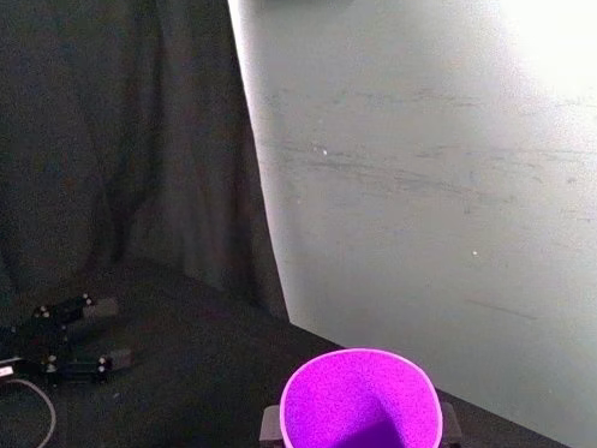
**Say the depth of pixel (236, 280).**
It's about 41.3 inches away.

**Say the depth of pixel (157, 99).**
It's about 36.9 inches away.

**Say the depth of pixel (212, 270).**
It's about 41.4 inches away.

**Say the depth of pixel (173, 315).**
It's about 28.5 inches away.

**Say the depth of pixel (566, 111).**
It's about 23.8 inches away.

**Say the depth of pixel (318, 418).**
It's about 6.4 inches away.

**what depth is pixel (449, 250) at**
The depth is 31.0 inches.

**how far between pixel (173, 315) and pixel (236, 280)**
Approximately 13.0 inches.

